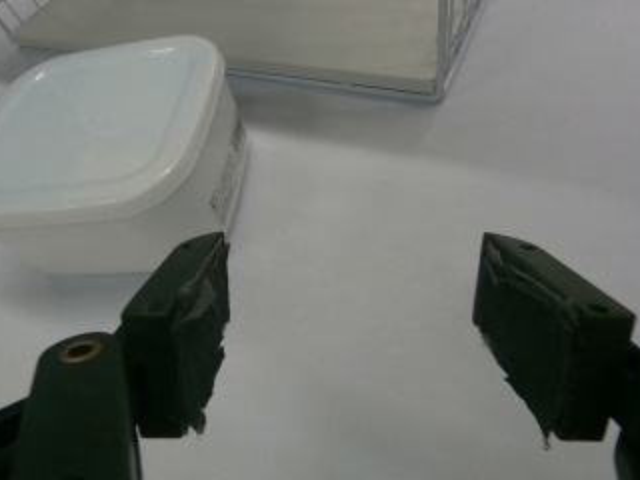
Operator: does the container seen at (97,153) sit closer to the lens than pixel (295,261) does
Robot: yep
